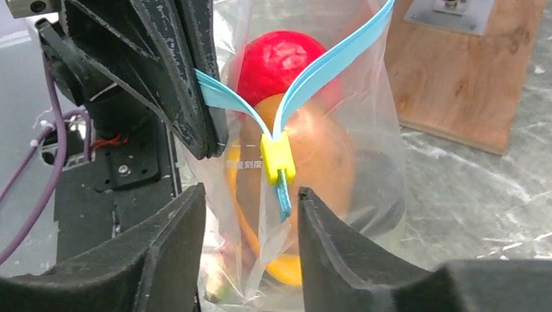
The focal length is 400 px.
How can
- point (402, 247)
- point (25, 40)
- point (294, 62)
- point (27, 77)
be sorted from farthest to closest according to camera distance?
point (25, 40)
point (27, 77)
point (402, 247)
point (294, 62)

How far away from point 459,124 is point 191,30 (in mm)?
355

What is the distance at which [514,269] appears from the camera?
0.034 metres

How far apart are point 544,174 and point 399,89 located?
0.538 feet

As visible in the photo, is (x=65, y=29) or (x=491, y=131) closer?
(x=65, y=29)

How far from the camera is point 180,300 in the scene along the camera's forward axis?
4.11 inches

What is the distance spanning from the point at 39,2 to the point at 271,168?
11.9cm

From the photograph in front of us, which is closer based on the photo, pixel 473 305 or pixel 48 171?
pixel 473 305

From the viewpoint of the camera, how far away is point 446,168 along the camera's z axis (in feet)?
1.314

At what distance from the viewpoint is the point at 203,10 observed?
13.9 centimetres

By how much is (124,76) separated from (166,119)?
26mm

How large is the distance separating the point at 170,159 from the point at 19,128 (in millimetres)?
220

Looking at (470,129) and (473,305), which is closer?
(473,305)

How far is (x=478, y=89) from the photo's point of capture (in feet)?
1.464

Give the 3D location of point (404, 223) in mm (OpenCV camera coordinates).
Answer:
(113, 60, 360)

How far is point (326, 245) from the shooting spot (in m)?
0.091

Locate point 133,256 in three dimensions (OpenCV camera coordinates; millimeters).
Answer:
(-29, 21, 82)

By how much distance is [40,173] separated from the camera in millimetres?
446

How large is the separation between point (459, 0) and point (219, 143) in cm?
45.4

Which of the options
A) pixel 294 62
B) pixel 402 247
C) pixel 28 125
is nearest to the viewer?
pixel 294 62

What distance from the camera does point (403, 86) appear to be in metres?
0.459

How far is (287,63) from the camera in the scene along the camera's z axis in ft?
0.680

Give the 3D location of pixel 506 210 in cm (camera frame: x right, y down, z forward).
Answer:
(20.7, 4.9, 36.5)
